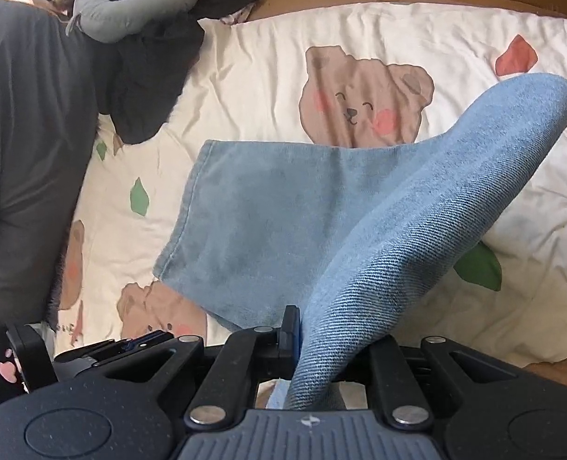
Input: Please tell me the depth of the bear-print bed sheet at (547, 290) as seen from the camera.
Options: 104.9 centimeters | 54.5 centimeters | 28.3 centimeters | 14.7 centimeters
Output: 28.3 centimeters
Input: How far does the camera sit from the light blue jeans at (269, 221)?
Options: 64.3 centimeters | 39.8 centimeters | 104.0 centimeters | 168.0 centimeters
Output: 39.8 centimeters
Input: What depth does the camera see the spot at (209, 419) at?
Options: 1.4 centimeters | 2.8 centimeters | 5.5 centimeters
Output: 5.5 centimeters
